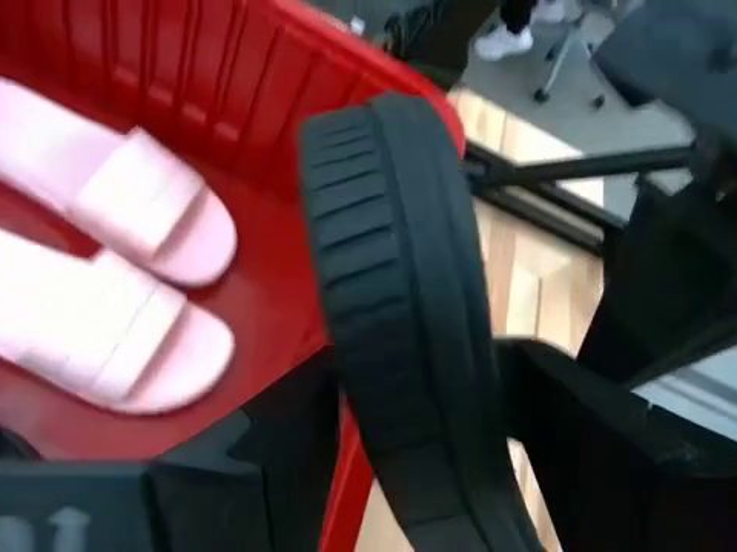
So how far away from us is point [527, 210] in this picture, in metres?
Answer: The camera is 0.658m from point [527, 210].
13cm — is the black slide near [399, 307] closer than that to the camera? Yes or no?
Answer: Yes.
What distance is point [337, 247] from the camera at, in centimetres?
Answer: 7.9cm from the camera.
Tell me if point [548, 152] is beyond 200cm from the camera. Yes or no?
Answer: No.
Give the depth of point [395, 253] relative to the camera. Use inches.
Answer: It's 3.0in away.
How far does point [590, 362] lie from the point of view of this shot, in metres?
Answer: 0.175m, roughly.
